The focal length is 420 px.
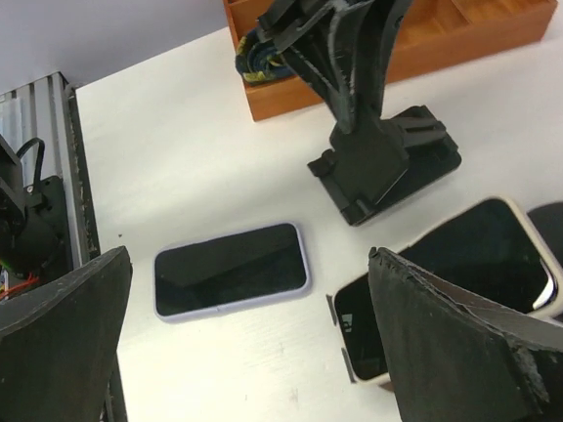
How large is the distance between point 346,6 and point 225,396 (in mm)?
306

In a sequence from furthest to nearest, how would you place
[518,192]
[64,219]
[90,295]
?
1. [64,219]
2. [518,192]
3. [90,295]

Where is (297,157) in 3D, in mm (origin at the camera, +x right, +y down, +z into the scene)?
(17, -59, 469)

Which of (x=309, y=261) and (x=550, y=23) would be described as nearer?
(x=309, y=261)

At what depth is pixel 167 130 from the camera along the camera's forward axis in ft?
1.71

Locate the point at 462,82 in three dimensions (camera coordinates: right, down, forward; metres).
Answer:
(0.203, -0.145, 0.488)

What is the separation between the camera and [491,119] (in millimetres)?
457

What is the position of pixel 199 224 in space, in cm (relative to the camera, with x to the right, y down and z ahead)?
(-8.7, 1.4, 44.4)

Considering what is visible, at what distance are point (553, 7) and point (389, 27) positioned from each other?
0.32 metres

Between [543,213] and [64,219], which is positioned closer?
[543,213]

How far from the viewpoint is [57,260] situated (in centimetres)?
43.2

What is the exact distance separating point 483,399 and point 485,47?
0.51m

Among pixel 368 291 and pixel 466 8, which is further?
pixel 466 8

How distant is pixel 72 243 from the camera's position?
450 mm

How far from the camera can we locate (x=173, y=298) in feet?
1.29

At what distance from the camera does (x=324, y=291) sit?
38.9 cm

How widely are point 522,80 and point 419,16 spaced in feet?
0.49

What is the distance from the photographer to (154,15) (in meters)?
0.61

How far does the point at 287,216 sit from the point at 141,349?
0.624ft

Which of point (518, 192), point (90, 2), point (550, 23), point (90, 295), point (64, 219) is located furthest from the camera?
point (90, 2)

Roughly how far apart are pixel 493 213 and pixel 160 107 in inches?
16.76

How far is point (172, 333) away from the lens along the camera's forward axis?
0.39m

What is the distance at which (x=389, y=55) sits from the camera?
0.28 metres
